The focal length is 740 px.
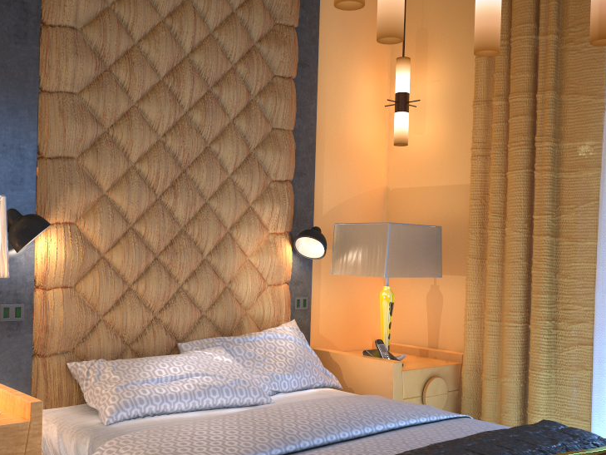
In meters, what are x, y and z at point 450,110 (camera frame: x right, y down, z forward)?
(0.90, -0.71, 4.57)

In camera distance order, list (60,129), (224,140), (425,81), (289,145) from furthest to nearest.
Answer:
(425,81), (289,145), (224,140), (60,129)

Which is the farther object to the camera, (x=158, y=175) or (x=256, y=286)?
(x=256, y=286)

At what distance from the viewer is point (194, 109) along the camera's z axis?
12.4 feet

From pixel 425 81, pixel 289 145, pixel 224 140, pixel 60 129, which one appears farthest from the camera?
pixel 425 81

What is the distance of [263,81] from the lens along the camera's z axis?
4084mm

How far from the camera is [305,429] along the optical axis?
2.71 m

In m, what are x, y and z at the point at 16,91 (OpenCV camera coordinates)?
(-1.24, -0.59, 3.18)

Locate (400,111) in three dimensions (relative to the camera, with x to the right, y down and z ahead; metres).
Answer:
(0.59, -0.70, 4.55)

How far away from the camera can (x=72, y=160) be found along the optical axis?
3321mm

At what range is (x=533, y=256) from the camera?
3879 mm

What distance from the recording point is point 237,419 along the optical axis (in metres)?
2.80

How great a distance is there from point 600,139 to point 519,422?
4.95ft

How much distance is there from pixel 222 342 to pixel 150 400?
2.53 ft

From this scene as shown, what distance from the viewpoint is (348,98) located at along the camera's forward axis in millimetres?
4669

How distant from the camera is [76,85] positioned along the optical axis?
10.9ft

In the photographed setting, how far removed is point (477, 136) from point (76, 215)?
2.22m

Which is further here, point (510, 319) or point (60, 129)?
point (510, 319)

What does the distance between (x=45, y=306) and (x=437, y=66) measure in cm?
279

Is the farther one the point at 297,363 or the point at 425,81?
the point at 425,81

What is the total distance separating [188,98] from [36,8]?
0.83m

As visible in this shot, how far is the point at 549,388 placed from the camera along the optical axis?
381cm

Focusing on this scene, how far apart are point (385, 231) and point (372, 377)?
2.60 feet
